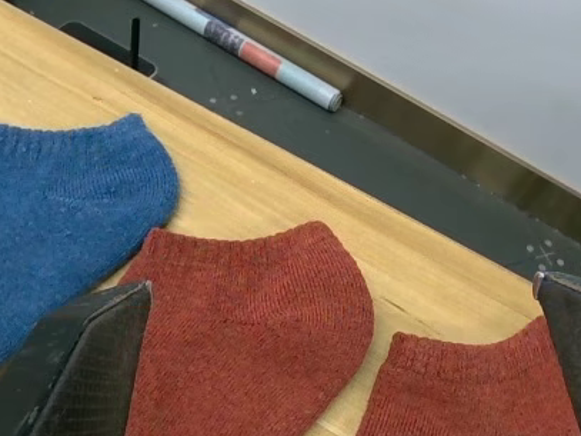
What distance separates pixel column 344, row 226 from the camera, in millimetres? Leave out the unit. 246
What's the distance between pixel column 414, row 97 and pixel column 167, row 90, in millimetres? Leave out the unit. 871
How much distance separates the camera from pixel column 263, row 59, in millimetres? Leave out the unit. 1081
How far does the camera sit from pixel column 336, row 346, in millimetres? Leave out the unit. 213
